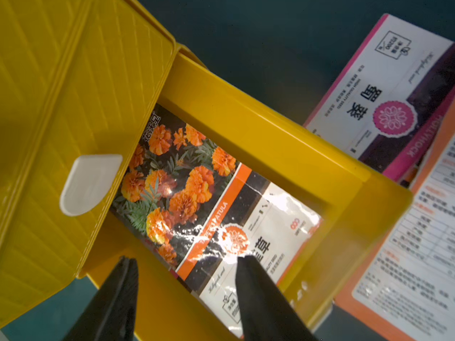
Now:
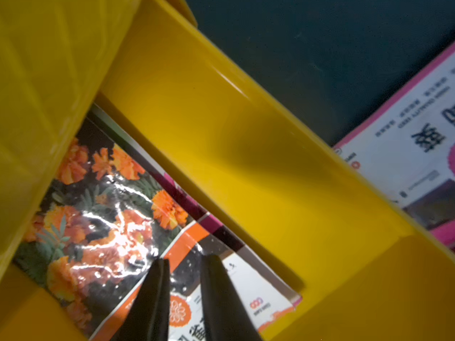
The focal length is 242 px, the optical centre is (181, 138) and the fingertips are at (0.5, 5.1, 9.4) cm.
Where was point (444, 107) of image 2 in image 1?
[361, 91]
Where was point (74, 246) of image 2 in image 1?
[163, 199]
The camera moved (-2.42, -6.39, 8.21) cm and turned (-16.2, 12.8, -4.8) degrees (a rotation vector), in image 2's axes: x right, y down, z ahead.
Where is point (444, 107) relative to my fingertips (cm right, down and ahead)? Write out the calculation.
Same point in image 1: (361, 91)
Lens distortion: small
Corrected for the turn = (361, 91) rotated by (16.2, -12.8, 4.8) degrees = (304, 39)
Disparity in x = 304 − 444 = -140 px
Pixels from centre = 304 − 181 = 123 px
Depth = (focal length × move right − pixels from centre × move ahead) / disparity = (242 × (-2.42) − 123 × 8.21) / (-140) = (-585.64 − 1009.83) / (-140) = -1595.47 / (-140) = 11.4 cm
Right of the camera ≈ 12.4 cm
Down from the camera ≈ -1.3 cm
Offset = (right, down, depth) − fingertips = (12.4, -1.3, 11.4) − (0.5, 5.1, 9.4) = (11.9, -6.4, 2.0) cm
Between the fingers? no
